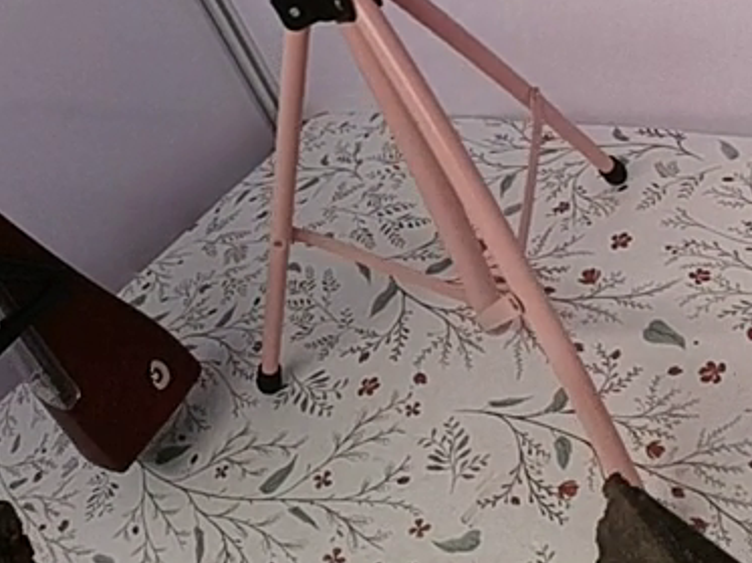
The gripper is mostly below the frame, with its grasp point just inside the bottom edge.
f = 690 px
To touch the pink leg at (295, 41), the robot must shift its gripper 0.5 cm left, 1.0 cm up and 27.4 cm forward.
